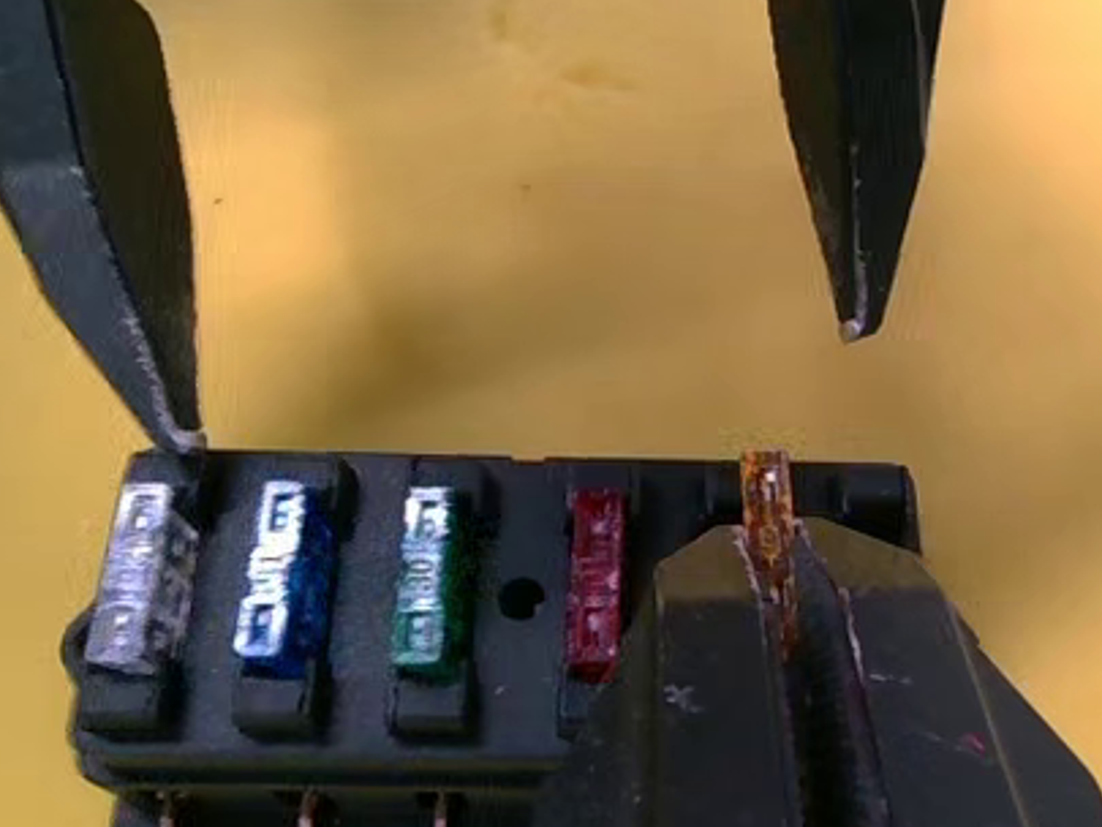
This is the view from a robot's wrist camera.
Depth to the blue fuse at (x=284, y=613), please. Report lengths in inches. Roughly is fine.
5 in
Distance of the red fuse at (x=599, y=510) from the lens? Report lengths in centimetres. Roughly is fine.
12 cm
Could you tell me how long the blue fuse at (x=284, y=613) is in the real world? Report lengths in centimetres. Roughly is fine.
2 cm
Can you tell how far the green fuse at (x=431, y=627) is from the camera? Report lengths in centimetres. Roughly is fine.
12 cm
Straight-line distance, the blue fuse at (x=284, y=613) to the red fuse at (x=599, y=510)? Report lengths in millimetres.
36 mm
